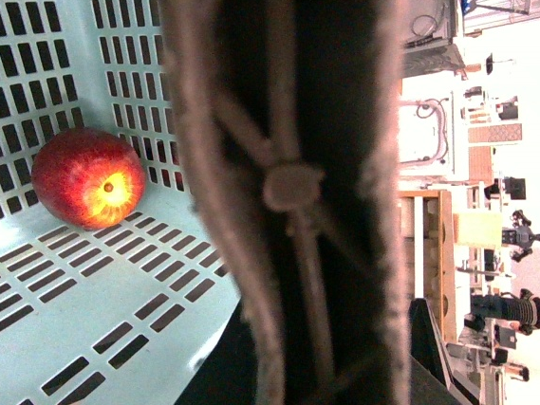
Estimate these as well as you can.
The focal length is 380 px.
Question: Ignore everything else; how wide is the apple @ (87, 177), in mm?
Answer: The estimated width of the apple @ (87, 177) is 81 mm.

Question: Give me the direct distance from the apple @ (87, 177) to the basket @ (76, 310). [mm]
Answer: The Euclidean distance from the apple @ (87, 177) to the basket @ (76, 310) measures 91 mm.

